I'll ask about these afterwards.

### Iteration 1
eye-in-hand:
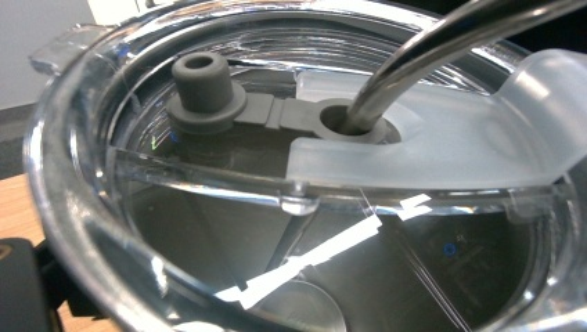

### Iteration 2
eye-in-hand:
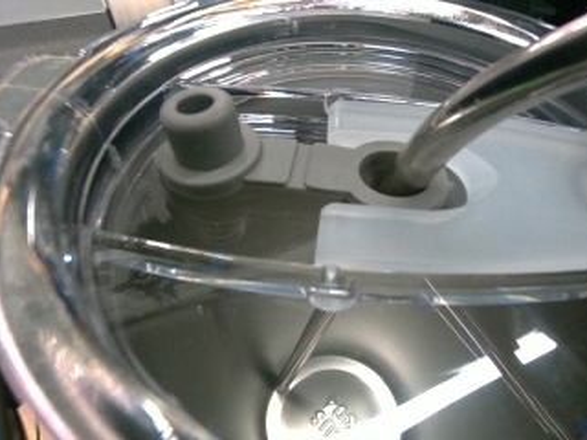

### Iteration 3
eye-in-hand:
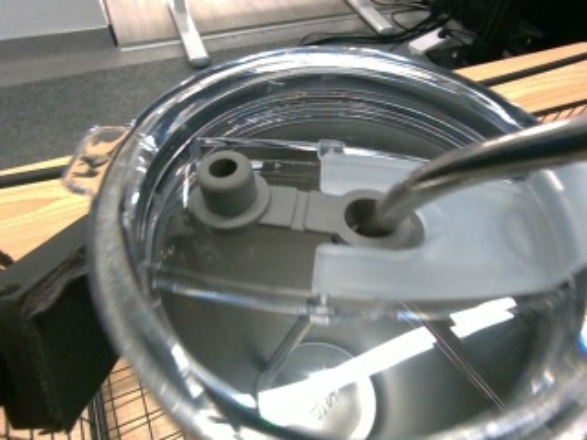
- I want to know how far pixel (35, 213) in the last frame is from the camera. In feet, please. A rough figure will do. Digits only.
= 1
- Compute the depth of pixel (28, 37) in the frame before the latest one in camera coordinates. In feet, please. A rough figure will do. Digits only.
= 5
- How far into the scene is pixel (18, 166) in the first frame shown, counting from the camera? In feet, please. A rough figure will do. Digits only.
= 4
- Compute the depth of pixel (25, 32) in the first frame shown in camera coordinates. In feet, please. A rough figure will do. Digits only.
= 4
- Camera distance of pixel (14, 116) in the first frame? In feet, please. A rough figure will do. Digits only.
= 5
